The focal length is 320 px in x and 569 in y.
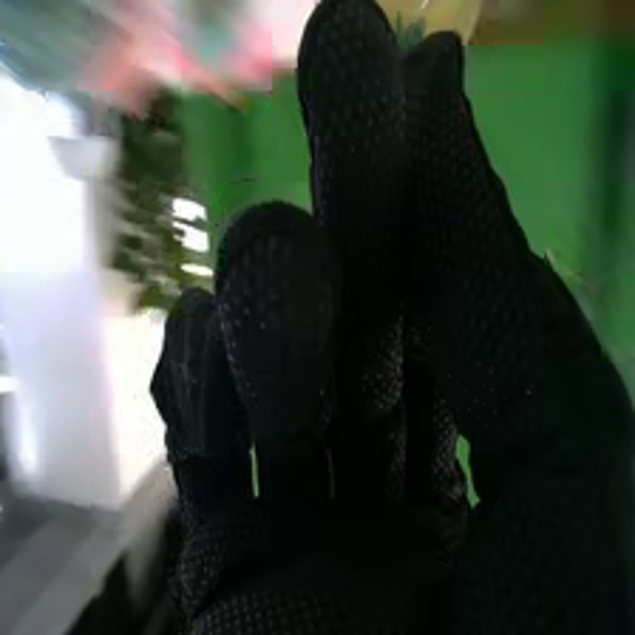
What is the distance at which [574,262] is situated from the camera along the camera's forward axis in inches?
41.83

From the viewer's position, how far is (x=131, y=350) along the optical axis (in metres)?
2.76

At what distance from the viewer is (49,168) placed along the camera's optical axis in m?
2.33

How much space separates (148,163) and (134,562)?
196.0cm

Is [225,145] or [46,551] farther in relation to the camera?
[46,551]

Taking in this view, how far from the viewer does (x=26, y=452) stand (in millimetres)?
2747

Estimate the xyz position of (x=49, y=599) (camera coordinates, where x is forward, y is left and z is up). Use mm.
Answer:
(2397, 2043, -1206)

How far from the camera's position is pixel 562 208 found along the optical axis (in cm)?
104.2

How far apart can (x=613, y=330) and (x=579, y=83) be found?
0.49 m

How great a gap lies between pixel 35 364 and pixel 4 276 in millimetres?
437

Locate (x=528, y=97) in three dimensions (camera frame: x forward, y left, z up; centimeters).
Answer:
(100.4, -65.8, 38.7)

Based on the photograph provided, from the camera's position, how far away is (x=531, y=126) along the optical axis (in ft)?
3.33

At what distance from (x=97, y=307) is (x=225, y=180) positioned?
1814 mm

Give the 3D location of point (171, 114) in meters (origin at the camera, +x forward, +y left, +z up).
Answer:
(2.686, 1.258, 0.952)

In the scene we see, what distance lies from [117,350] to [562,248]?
2958 millimetres

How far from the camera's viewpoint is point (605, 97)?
38.64 inches

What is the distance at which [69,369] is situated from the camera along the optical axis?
2579 millimetres

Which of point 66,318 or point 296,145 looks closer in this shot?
point 296,145

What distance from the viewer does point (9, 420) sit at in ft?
8.91

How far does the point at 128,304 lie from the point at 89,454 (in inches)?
31.16

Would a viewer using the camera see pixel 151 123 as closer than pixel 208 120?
No
